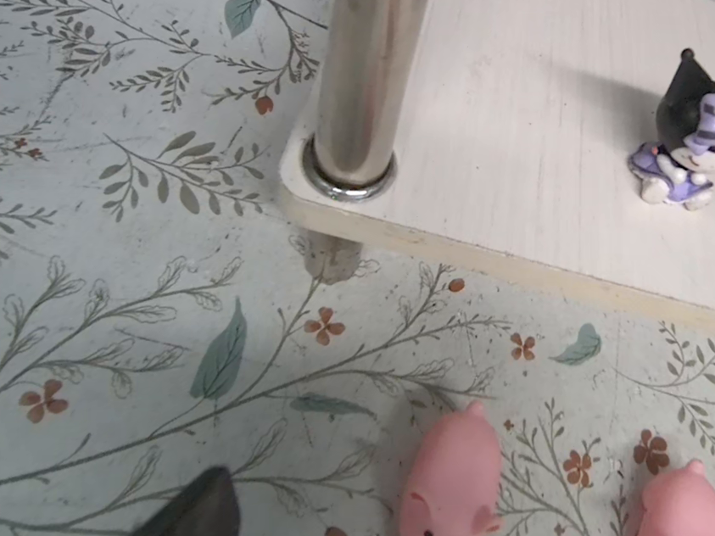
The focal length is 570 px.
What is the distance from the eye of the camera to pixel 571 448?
23.1 cm

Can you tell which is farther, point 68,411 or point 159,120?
point 159,120

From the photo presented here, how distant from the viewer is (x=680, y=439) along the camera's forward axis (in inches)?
9.29

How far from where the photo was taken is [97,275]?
0.244 meters

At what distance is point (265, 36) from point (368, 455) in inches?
7.80

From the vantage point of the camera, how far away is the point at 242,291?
0.246m

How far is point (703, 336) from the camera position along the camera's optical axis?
0.847 ft

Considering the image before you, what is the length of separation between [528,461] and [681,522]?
0.059m

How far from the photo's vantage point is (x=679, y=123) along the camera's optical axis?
0.580ft

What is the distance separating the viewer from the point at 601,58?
241mm

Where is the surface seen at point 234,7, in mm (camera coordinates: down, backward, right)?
(-128, -311, -61)

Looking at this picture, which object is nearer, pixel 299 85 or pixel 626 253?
pixel 626 253

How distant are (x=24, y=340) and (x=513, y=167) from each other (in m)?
0.173

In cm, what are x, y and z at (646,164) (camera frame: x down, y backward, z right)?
(-3.7, -20.4, 11.4)

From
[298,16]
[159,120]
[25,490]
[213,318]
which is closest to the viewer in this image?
[25,490]

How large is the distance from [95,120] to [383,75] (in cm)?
16.5

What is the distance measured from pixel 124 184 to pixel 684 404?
0.833 feet

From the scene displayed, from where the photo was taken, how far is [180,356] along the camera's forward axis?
0.767 ft

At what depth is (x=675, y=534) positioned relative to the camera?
0.645ft

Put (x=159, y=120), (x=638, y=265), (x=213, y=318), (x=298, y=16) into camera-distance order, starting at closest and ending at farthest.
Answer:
(x=638, y=265) → (x=213, y=318) → (x=159, y=120) → (x=298, y=16)

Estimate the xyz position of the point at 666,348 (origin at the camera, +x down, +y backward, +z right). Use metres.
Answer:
(0.038, -0.254, 0.146)

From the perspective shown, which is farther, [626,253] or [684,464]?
[684,464]

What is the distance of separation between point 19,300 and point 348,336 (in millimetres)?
109
